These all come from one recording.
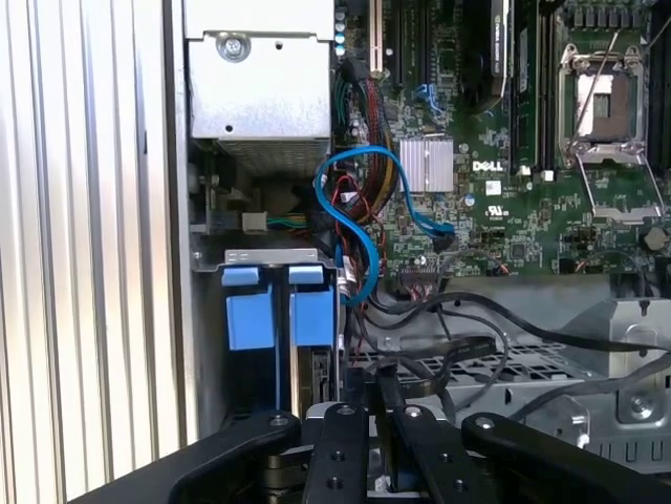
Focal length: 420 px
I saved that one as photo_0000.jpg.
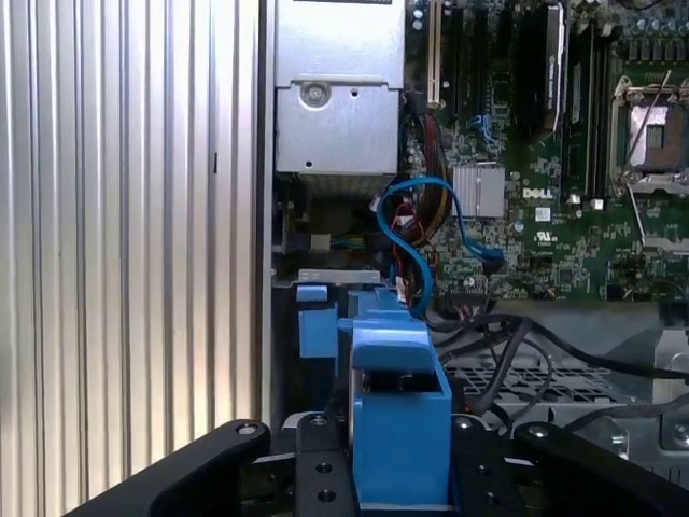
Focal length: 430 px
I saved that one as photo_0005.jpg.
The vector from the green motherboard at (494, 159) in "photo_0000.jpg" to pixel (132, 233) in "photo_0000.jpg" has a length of 0.31 m.
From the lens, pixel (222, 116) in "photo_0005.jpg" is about 0.38 m away.
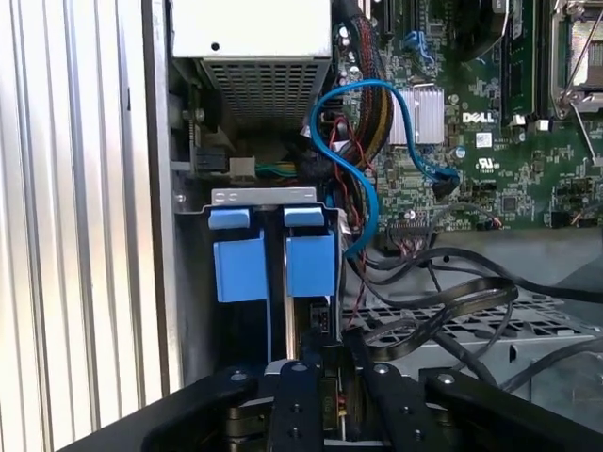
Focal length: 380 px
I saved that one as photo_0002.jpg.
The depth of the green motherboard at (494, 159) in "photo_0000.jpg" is 0.35 m.
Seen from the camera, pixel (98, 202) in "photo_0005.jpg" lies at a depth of 0.38 m.
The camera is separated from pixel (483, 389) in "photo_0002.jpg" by 0.09 m.
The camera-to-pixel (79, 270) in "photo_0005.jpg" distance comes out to 0.38 m.
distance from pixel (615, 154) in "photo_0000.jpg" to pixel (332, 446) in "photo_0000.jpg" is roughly 0.37 m
